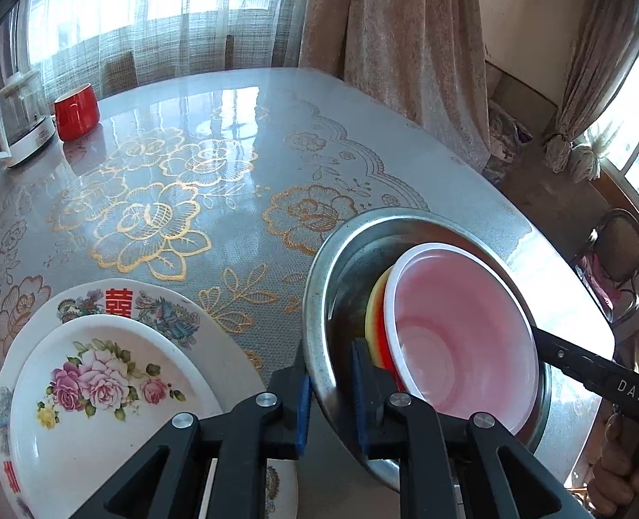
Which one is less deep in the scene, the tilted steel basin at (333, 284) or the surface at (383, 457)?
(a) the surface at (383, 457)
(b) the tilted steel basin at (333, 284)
a
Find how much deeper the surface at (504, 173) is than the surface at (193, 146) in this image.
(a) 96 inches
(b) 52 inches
b
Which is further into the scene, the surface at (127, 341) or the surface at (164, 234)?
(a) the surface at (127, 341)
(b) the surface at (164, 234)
b
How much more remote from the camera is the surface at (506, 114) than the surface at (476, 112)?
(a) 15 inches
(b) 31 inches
a
